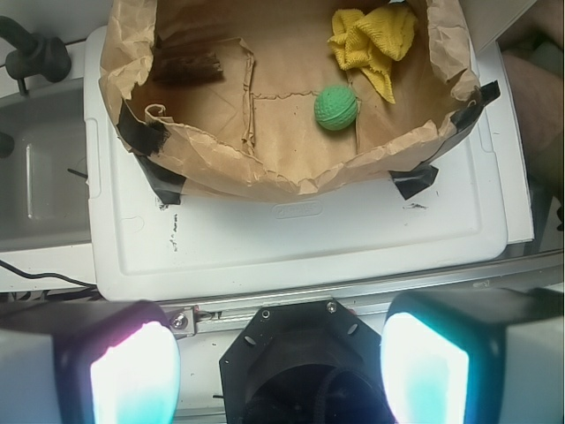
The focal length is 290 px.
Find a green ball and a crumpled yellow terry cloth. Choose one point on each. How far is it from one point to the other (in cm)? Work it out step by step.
Green ball: pixel (337, 107), depth ≈ 25.4 cm
Crumpled yellow terry cloth: pixel (375, 39), depth ≈ 25.1 cm
Offset in the image plane ≈ 7.2 cm
Depth offset = 25.4 − 25.1 = 0.3 cm
Straight-line distance = √(offset in the image plane² + depth offset²) = √(7.2² + 0.3²) = 7.2 cm
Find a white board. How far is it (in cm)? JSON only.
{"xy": [310, 239], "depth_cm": 28.4}
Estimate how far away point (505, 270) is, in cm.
27.4
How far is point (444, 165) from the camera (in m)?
0.28
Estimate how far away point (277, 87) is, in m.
0.29
